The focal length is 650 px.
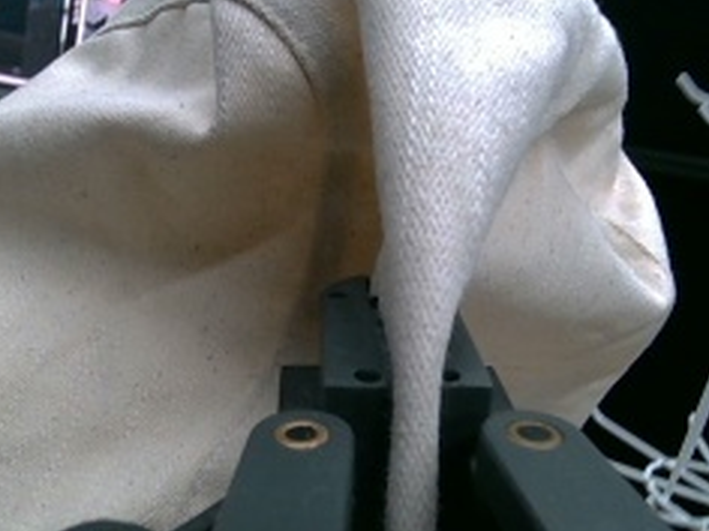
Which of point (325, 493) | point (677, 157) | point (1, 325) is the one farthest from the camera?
point (677, 157)

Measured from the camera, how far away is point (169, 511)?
0.108m

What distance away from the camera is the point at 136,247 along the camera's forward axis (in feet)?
0.403

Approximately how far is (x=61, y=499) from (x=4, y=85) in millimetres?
1870

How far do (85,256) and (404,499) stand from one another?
0.252 ft

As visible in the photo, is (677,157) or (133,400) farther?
(677,157)

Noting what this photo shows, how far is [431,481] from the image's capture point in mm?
81

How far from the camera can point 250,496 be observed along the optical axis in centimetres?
6.1

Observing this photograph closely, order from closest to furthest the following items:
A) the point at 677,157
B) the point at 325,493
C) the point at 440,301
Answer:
the point at 325,493 → the point at 440,301 → the point at 677,157

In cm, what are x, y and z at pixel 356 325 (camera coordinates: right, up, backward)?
(0.0, -0.9, -9.8)

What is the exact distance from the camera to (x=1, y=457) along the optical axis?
0.100 meters

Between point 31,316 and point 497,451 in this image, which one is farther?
point 31,316

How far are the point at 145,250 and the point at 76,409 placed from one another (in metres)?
0.032

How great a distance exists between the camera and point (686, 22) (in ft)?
2.581

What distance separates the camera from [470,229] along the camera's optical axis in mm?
90

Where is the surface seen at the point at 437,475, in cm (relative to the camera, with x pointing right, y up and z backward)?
(1.0, -2.7, -8.2)

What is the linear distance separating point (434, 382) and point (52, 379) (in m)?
0.068

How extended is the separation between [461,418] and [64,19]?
6.423ft

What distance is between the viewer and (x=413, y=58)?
0.294 feet

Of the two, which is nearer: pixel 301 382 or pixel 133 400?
pixel 301 382

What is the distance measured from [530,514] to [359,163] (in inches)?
3.16

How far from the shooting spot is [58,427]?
0.349 ft

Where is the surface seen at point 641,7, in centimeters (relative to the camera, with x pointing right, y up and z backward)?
(34.5, 31.1, -82.2)
